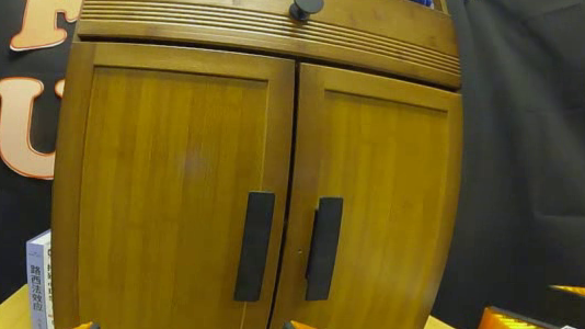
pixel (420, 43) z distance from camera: 19.0 inches.
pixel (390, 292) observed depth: 18.8 inches.
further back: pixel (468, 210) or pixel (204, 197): Pixel (468, 210).
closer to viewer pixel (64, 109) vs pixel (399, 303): Pixel (64, 109).
